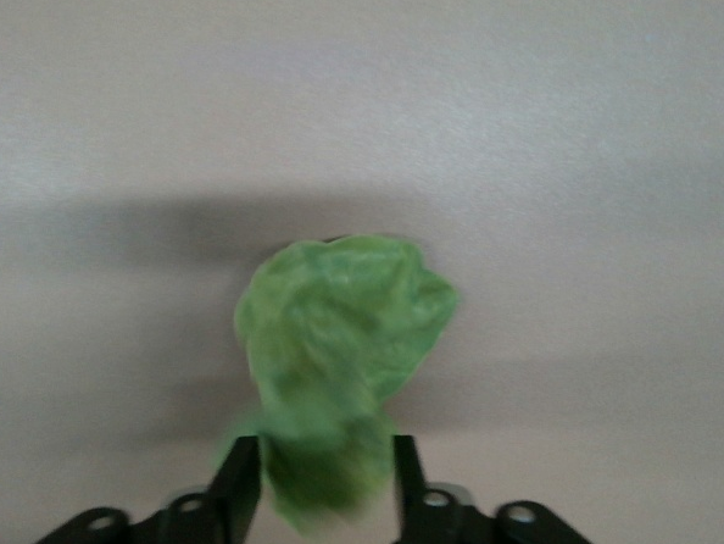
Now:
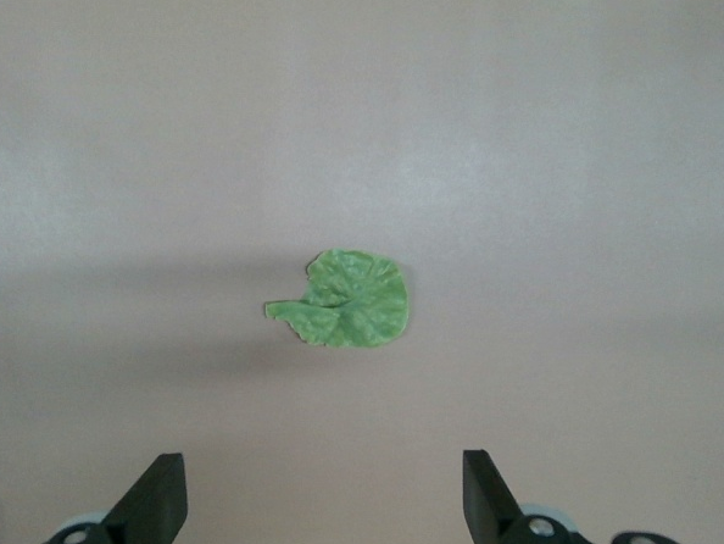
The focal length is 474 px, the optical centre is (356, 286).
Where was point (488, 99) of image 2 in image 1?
out of view
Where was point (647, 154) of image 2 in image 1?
out of view
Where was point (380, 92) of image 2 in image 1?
out of view
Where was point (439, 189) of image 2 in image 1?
[558, 82]
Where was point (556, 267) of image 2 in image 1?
out of view
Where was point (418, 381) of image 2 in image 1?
out of view
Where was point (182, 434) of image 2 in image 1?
out of view
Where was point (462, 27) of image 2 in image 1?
out of view
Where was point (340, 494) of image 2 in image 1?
out of view
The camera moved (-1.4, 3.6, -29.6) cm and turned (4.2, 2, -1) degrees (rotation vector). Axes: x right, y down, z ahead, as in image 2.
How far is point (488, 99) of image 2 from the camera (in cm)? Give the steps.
Same point in image 1: out of view, so can't triangulate
Depth ≈ 46.9 cm
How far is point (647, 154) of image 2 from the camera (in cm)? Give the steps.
Same point in image 1: out of view, so can't triangulate
Depth ≈ 48.0 cm
